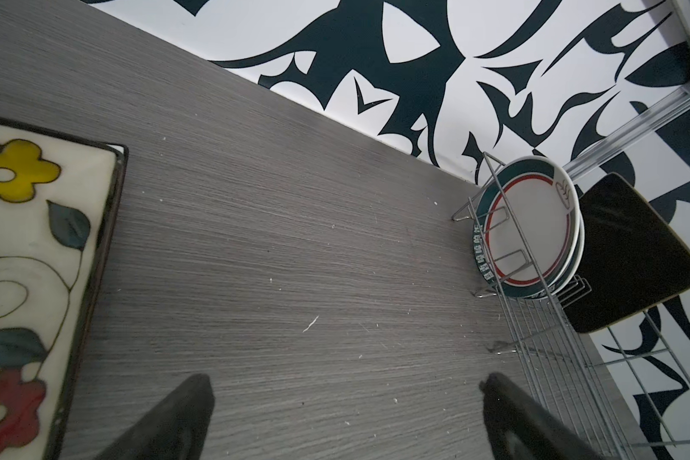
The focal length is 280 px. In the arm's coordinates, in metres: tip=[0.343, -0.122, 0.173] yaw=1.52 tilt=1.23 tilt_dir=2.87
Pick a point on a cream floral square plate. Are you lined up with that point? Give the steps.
Cream floral square plate: pixel (23, 186)
Going straight down, the gripper lands at: (222, 444)
Offset right in the image ≈ -0.170 m
Offset up in the image ≈ 0.126 m
Image right, in the arm's axes = (cos(yaw), sin(yaw)) = (cos(1.52), sin(1.52)) = (0.051, 0.999)
Image up, in the arm's axes = (-sin(yaw), cos(yaw)) = (-0.999, 0.051)
Move = offset right · image right + offset up · image up = -0.170 · (0.051, 0.999) + 0.126 · (-0.999, 0.051) = (-0.135, -0.163) m
New position = tip + move = (0.343, -0.122) + (-0.135, -0.163) = (0.208, -0.285) m
Length of the move = √((-0.135)² + (-0.163)²) = 0.212 m
Lined up (within 0.02 m)? 0.212 ≥ 0.02, so no
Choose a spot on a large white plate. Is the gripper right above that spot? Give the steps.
Large white plate: pixel (535, 183)
Going straight down, the gripper lands at: (222, 444)
Offset right in the image ≈ 0.337 m
Offset up in the image ≈ 0.297 m
Image right, in the arm's axes = (cos(yaw), sin(yaw)) = (cos(1.52), sin(1.52)) = (0.051, 0.999)
Image up, in the arm's axes = (-sin(yaw), cos(yaw)) = (-0.999, 0.051)
Move = offset right · image right + offset up · image up = 0.337 · (0.051, 0.999) + 0.297 · (-0.999, 0.051) = (-0.280, 0.352) m
New position = tip + move = (0.343, -0.122) + (-0.280, 0.352) = (0.063, 0.230) m
Length of the move = √((-0.280)² + 0.352²) = 0.450 m
Lined up (within 0.02 m)? 0.450 ≥ 0.02, so no
